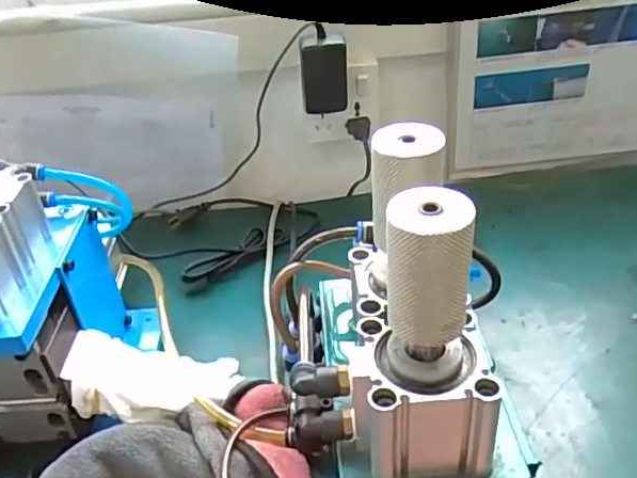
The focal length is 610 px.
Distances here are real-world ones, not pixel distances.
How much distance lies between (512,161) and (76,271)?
20.45 inches

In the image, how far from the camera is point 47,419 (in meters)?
0.442

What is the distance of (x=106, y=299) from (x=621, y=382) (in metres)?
0.432

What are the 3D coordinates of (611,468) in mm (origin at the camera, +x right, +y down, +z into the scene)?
(208, 163, 433)

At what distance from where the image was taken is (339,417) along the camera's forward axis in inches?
10.78

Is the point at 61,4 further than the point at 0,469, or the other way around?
the point at 61,4

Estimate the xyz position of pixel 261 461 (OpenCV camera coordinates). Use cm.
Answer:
(-3.6, 14.3, 39.3)

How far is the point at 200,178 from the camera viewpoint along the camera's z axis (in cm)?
72.8

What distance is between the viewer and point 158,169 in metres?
0.716

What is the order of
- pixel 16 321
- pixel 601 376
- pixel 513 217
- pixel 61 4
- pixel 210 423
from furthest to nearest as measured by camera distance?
pixel 513 217
pixel 61 4
pixel 601 376
pixel 210 423
pixel 16 321

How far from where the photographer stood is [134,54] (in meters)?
0.633

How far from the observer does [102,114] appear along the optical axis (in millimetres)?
673

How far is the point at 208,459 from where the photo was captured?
406 millimetres

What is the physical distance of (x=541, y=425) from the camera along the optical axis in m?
0.464

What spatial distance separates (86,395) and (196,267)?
213mm

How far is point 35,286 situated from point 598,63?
608mm

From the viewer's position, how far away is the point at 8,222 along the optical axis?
0.394 metres

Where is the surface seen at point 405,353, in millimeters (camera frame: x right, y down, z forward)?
(36, 47, 249)

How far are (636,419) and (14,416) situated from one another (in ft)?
1.527

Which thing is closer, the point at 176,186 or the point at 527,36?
the point at 527,36

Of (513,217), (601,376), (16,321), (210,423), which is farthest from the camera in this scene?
(513,217)

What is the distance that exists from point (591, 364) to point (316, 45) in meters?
0.388
